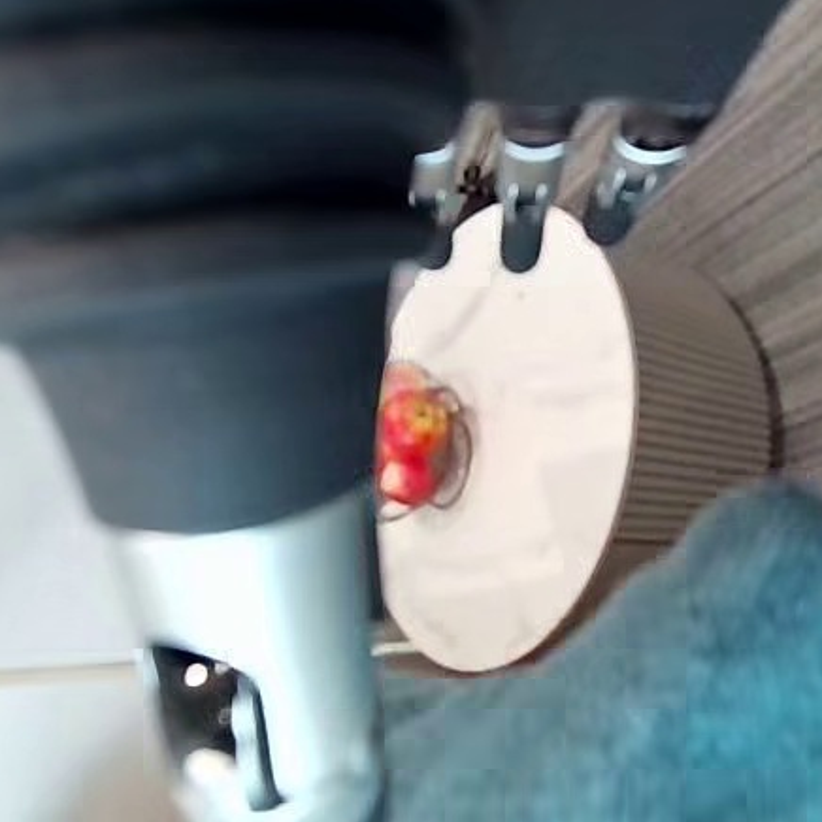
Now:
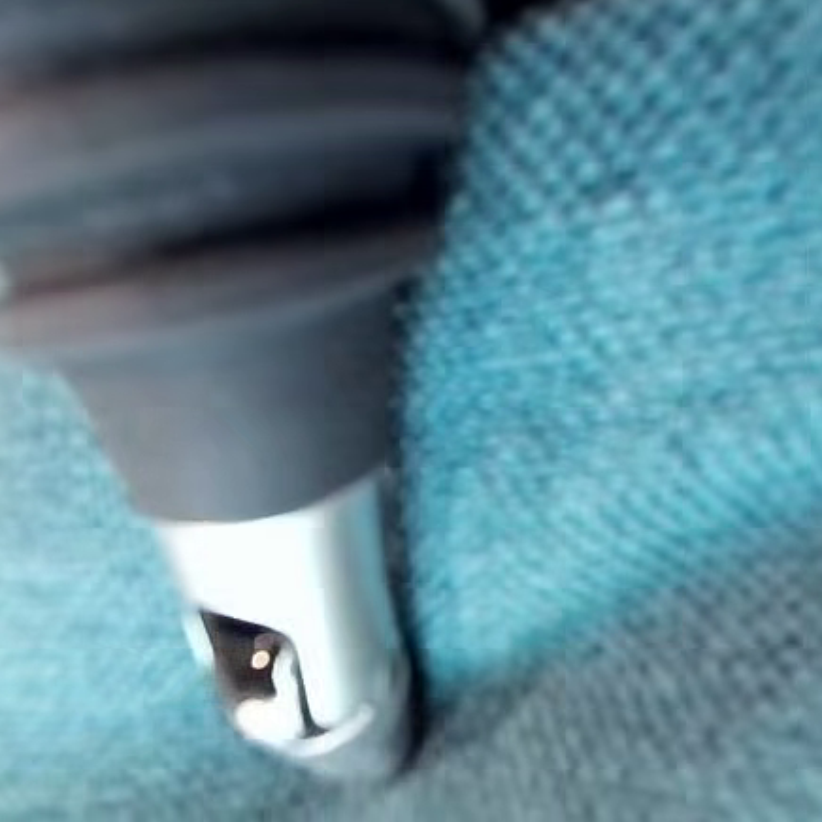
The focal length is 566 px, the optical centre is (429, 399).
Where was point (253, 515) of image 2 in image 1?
moved
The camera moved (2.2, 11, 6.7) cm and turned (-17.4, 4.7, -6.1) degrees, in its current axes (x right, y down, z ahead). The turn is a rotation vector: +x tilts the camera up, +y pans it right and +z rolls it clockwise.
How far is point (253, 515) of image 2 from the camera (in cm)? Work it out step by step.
In image 1: it moved, so can't triangulate
Estimated depth ≈ 7.1 cm
